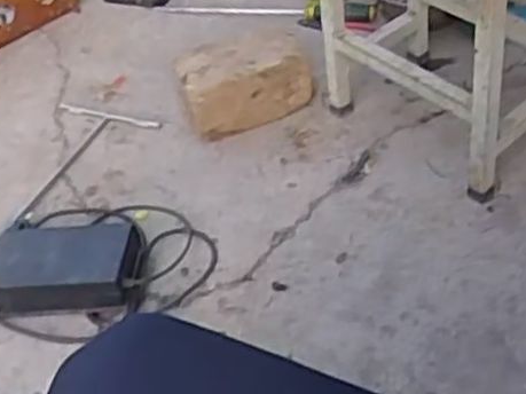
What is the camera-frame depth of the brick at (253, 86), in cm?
123.3
